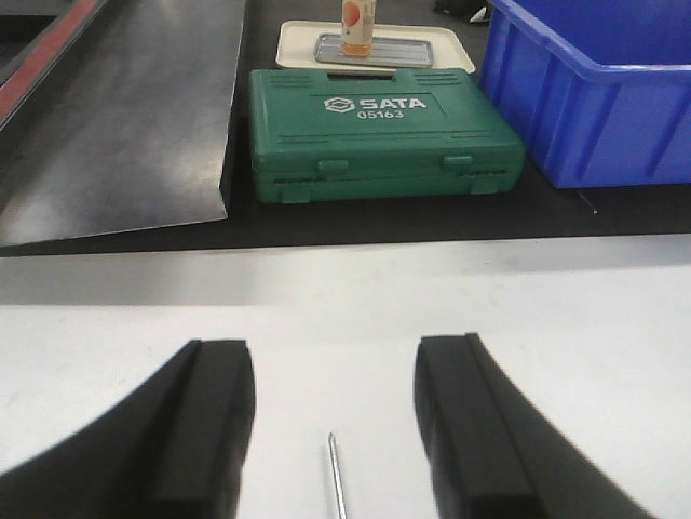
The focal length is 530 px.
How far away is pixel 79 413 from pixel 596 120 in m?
0.650

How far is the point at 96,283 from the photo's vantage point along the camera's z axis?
0.607 m

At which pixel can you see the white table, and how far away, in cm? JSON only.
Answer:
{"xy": [561, 324], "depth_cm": 58.8}

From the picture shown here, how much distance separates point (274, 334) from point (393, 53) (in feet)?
2.370

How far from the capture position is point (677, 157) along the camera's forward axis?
70.9 centimetres

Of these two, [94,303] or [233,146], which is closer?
[94,303]

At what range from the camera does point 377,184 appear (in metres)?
0.672

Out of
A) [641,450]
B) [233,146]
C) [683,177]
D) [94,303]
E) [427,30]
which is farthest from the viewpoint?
[427,30]

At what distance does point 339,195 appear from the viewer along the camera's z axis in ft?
2.200

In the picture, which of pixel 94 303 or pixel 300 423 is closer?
pixel 300 423

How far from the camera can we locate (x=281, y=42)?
108.8 centimetres

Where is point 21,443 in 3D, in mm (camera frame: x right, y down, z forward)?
(-265, 176, 454)

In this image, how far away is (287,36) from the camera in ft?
3.711

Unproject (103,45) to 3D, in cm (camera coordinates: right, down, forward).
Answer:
(-44.3, -36.6, 103.0)

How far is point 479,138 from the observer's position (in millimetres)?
678

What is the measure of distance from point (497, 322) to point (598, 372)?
0.351 feet

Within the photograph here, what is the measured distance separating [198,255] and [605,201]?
1.780ft

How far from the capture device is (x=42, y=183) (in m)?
0.658

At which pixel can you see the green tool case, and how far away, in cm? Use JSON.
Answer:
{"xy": [383, 130], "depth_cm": 68.5}
